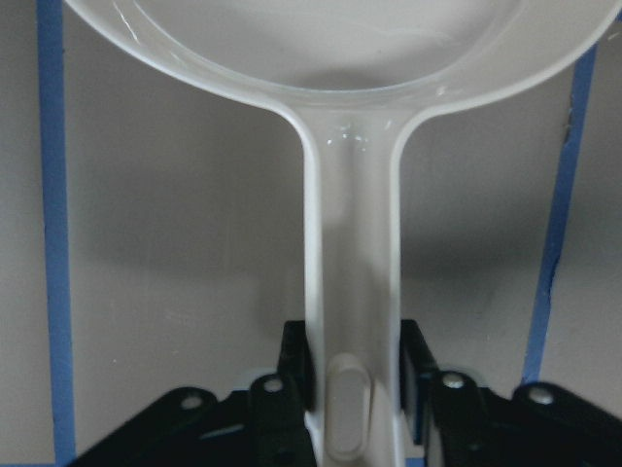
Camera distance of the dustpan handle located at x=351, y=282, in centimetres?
15.3cm
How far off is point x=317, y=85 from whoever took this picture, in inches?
7.8in
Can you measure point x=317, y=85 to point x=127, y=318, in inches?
5.4in
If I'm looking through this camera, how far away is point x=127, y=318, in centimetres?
21.3cm
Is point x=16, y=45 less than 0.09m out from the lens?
No
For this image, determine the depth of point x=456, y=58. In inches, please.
7.8in
